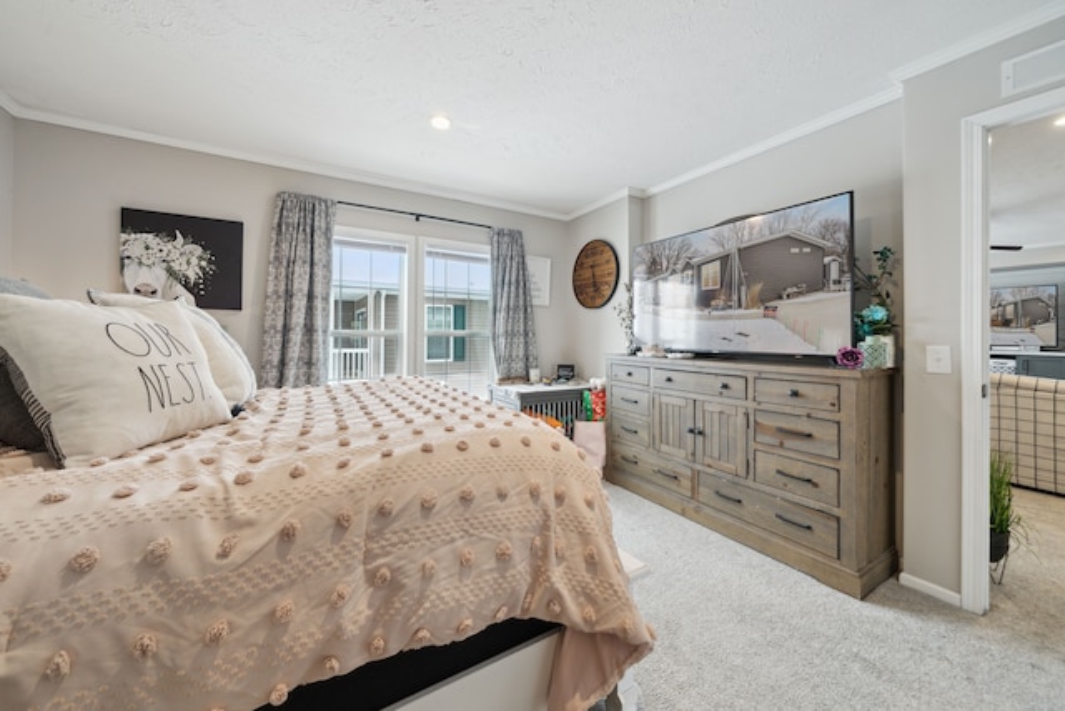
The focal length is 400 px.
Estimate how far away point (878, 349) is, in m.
2.059
